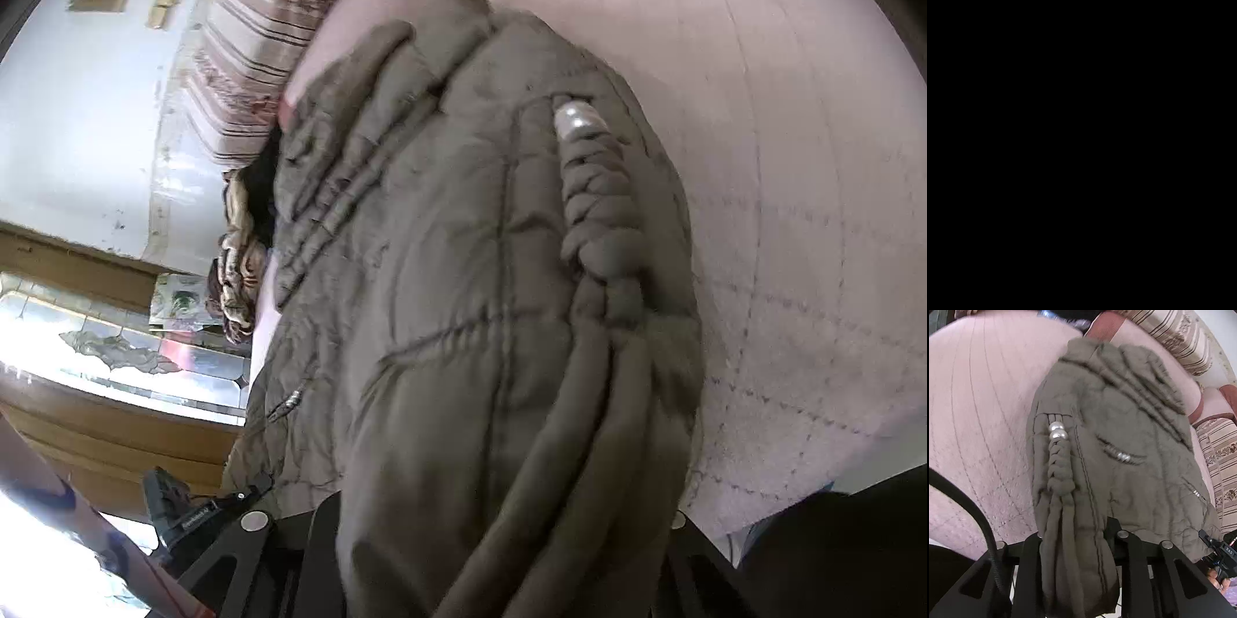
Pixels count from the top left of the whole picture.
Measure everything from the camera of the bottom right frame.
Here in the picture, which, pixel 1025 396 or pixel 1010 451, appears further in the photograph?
pixel 1025 396

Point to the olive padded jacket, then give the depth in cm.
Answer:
[1126, 443], 19.9 cm

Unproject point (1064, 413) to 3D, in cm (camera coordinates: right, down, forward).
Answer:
(-1.6, -4.5, 12.2)

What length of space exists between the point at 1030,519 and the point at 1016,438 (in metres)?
0.086

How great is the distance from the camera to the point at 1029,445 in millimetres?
105

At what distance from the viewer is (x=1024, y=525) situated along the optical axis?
12.0 centimetres

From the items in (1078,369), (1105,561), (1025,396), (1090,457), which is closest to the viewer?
(1105,561)

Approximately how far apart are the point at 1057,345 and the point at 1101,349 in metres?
0.133

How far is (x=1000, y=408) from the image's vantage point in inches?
5.84

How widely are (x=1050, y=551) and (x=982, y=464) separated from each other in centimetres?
10.9

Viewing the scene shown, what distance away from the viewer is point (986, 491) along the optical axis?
11.2 cm

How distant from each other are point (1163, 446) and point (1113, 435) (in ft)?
0.456

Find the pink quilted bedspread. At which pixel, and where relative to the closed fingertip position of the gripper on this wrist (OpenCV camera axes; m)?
[965, 416], offset (-0.134, -0.094, -0.009)

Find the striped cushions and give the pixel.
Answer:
(1178, 336)

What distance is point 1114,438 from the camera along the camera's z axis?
190mm

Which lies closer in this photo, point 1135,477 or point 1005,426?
point 1005,426

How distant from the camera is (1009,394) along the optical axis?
162 mm

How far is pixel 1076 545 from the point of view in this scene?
64 millimetres

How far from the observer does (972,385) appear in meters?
0.136

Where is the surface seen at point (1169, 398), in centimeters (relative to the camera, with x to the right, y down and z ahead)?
(22.0, -16.9, 29.5)

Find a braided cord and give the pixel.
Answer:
(1060,470)

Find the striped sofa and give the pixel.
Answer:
[1230,476]
